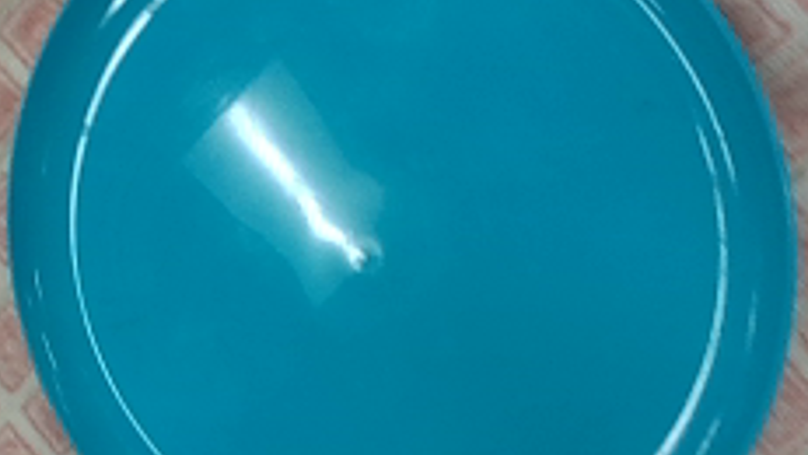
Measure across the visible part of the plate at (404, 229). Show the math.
Actual span ≈ 17.6 cm
Edges: (12, 259), (792, 259)
Apparent span = 792 − 12 = 780 px
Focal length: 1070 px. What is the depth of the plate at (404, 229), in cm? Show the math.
Distance = focal length × actual span / apparent span = 1070 × 17.6 / 780 = 24.1 cm
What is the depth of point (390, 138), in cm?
23.8
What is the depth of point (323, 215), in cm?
24.5
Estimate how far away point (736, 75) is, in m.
0.209
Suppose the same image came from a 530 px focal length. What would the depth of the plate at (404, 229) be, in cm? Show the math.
Distance = focal length × actual span / apparent span = 530 × 17.6 / 780 = 12.0 cm
